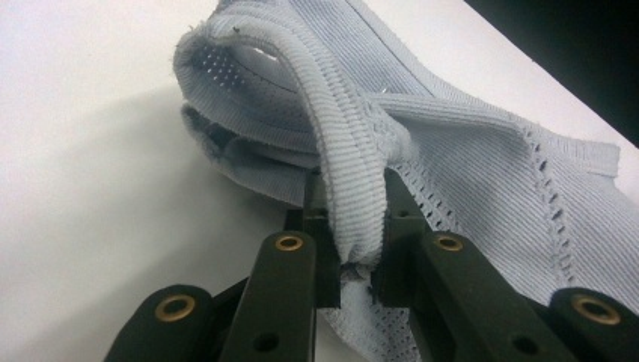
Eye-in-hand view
the garment at pixel column 481, row 151 vs point column 177, row 106 farther ... Point column 177, row 106.
Euclidean the garment at pixel column 481, row 151–point column 177, row 106 ... 6 in.
point column 258, row 35 camera range ... 3 in.
dist point column 89, row 79 to point column 258, row 35 ... 5 in.
point column 89, row 79 observed depth ... 6 in.
point column 537, row 239 → point column 142, row 284 length ... 6 in.
closest to lens, point column 537, row 239 or point column 121, row 131 ... Point column 537, row 239.
